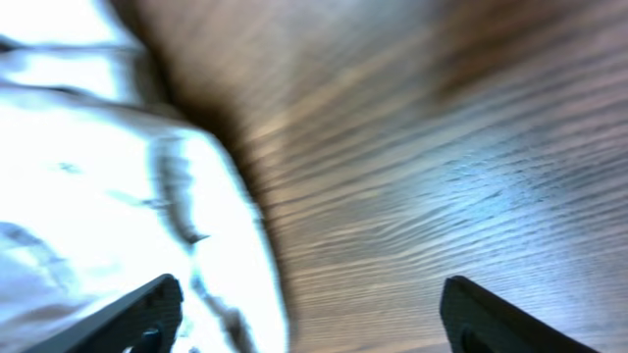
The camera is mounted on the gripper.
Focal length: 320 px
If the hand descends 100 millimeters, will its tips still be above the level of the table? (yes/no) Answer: no
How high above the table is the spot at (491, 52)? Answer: The spot at (491, 52) is 0 millimeters above the table.
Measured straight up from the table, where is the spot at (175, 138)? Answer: Measured up from the table, the spot at (175, 138) is at 28 millimeters.
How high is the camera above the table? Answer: The camera is 124 millimeters above the table.
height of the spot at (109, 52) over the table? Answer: Measured up from the table, the spot at (109, 52) is at 25 millimeters.
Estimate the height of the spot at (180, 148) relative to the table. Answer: Relative to the table, the height of the spot at (180, 148) is 26 millimeters.
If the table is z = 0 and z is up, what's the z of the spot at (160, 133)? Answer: Relative to the table, the height of the spot at (160, 133) is 32 millimeters.
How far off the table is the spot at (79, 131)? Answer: Measured up from the table, the spot at (79, 131) is at 45 millimeters.
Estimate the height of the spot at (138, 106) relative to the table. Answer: The spot at (138, 106) is 27 millimeters above the table.
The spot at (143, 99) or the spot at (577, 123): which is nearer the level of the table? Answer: The one that's lower is the spot at (577, 123).
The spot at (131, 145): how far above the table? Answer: The spot at (131, 145) is 40 millimeters above the table.
